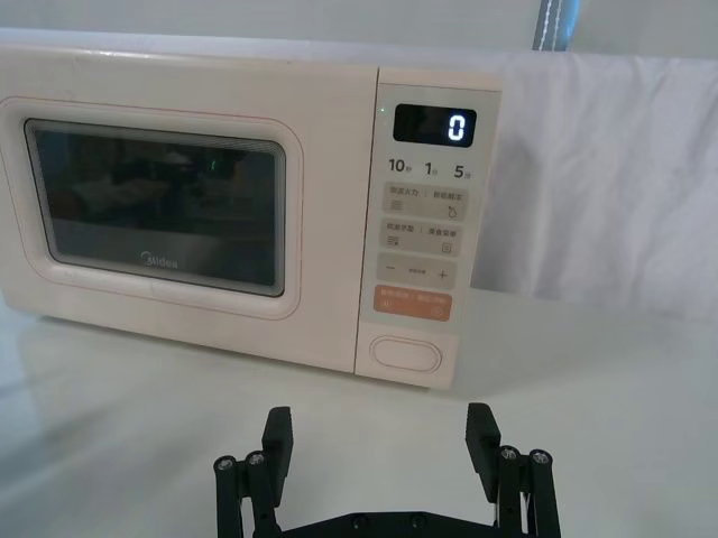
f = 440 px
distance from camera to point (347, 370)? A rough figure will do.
37 cm
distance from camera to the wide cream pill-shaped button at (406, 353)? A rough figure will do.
35 cm
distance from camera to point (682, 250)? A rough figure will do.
59 cm
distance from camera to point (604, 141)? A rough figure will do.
57 cm
